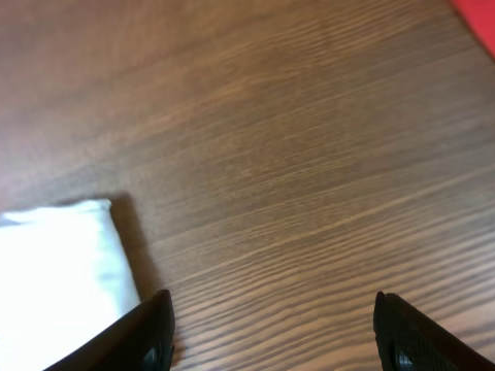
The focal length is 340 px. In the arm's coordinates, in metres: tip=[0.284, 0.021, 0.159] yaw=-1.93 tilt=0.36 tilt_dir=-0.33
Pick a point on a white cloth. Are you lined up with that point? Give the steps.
White cloth: at (44, 288)
Where the gripper would land: (284, 212)
Gap right in the image ~ -0.175 m
Gap up in the image ~ -0.052 m
Image right, in the arm's axes = (cos(yaw), sin(yaw)) = (cos(-1.93), sin(-1.93)) = (-0.352, -0.936)
Image up, in the arm's axes = (-sin(yaw), cos(yaw)) = (0.936, -0.352)
Move = gap right * image right + gap up * image up = -0.175 * (-0.352, -0.936) + (-0.052) * (0.936, -0.352) = (0.013, 0.182) m
Goal = tip + move = (0.284, 0.021) + (0.013, 0.182) = (0.297, 0.203) m
Distance to move = sqrt(0.013**2 + 0.182**2) = 0.182 m
Lined up (within 0.02 m)? 0.182 >= 0.02, so no
